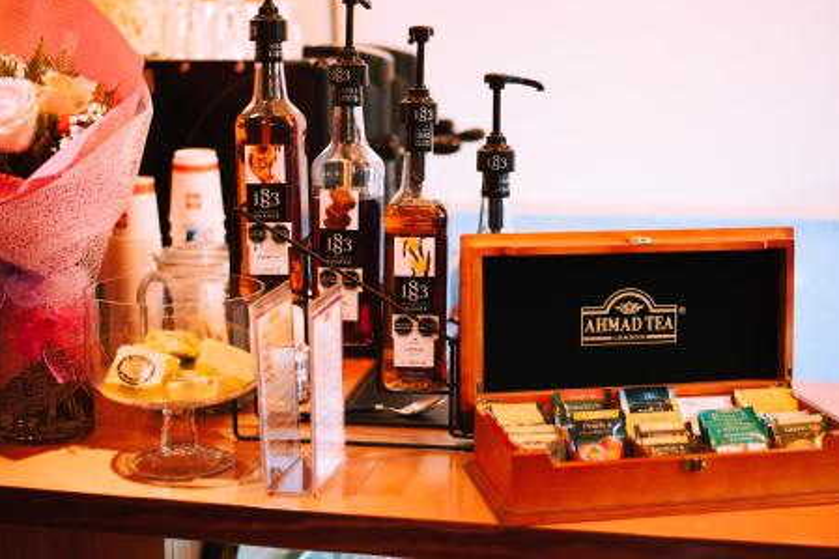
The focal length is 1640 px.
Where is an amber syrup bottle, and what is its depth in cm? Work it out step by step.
Pixel: (415, 255)
Opposite edges: (415, 389), (419, 27)
Apparent size = sqrt((419 - 415)^2 + (389 - 27)^2) = 362 px
Actual size: about 36.4 cm
Distance from the camera = focal length * actual size / apparent size = 1640 * 36.4 / 362 = 164.9 cm
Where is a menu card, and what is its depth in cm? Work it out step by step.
Pixel: (277, 389)
Opposite edges: (271, 290), (283, 492)
Apparent size = sqrt((283 - 271)^2 + (492 - 290)^2) = 202 px
Actual size: about 18.7 cm
Distance from the camera = focal length * actual size / apparent size = 1640 * 18.7 / 202 = 151.8 cm
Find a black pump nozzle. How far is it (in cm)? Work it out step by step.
Pixel: (497, 152)
Opposite edges: (492, 232), (505, 73)
Apparent size = sqrt((505 - 492)^2 + (232 - 73)^2) = 160 px
Actual size: about 16.1 cm
Distance from the camera = focal length * actual size / apparent size = 1640 * 16.1 / 160 = 165.0 cm
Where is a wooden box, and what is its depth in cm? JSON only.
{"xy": [669, 344], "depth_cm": 158.6}
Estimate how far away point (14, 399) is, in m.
1.621
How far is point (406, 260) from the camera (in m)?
1.638
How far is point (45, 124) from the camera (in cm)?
157.4
